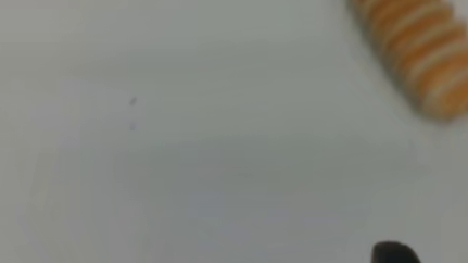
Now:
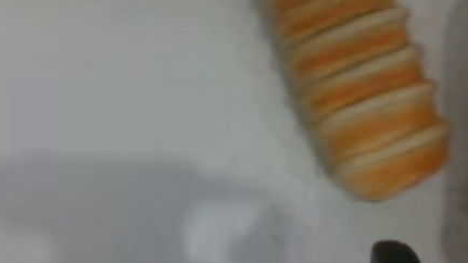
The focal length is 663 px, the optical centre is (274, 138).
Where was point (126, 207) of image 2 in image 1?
[296, 146]
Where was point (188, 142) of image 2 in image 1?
[327, 108]
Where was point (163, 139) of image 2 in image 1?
[312, 107]
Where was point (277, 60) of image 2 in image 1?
[374, 56]
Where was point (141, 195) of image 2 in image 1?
[304, 139]
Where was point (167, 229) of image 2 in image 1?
[323, 156]
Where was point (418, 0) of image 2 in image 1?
[459, 11]
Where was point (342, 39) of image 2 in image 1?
[411, 21]
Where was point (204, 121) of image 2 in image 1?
[335, 95]
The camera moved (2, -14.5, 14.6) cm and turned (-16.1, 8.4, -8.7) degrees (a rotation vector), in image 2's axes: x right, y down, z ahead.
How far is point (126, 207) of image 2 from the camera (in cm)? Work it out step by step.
In image 1: (296, 146)
Lens distortion: small
Without the rotation = (296, 146) rotated by (16.1, -8.4, 8.7) degrees = (210, -49)
Parallax in y = -49 − 207 = -256 px
Pixels from centre = -49 − 138 = -187 px
Depth = (focal length × move down − pixels from centre × move ahead) / parallax = (663 × (-14.5) − (-187) × 14.6) / (-256) = (-9613.5 − (-2730.2)) / (-256) = -6883.3 / (-256) = 26.9 cm
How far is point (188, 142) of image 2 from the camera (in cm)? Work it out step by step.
In image 1: (327, 108)
Lens distortion: small
Without the rotation = (327, 108) rotated by (16.1, -8.4, 8.7) degrees = (248, -84)
Parallax in y = -84 − 142 = -226 px
Pixels from centre = -84 − 138 = -222 px
Depth = (focal length × move down − pixels from centre × move ahead) / parallax = (663 × (-14.5) − (-222) × 14.6) / (-226) = (-9613.5 − (-3241.2)) / (-226) = -6372.3 / (-226) = 28.2 cm
